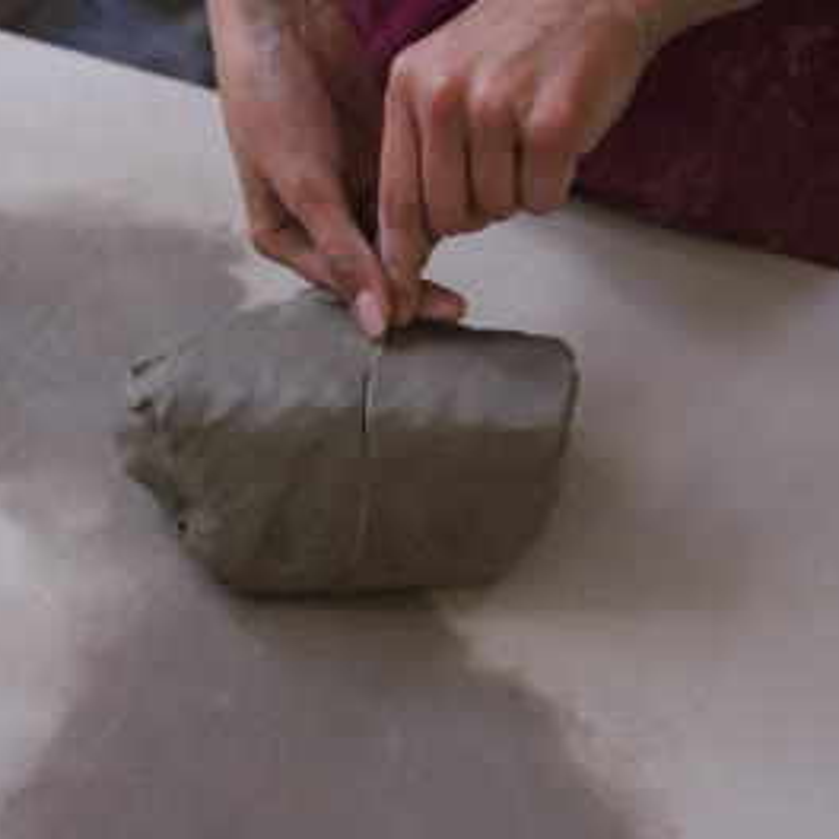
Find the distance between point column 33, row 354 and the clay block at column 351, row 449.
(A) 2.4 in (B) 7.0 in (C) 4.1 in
B

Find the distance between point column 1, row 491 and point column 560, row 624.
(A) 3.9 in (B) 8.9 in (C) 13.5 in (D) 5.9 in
B

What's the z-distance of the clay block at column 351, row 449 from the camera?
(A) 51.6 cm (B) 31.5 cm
A

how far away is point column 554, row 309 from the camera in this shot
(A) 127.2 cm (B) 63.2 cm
B

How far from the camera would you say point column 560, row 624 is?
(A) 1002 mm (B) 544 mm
B

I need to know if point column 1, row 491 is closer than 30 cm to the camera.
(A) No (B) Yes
A

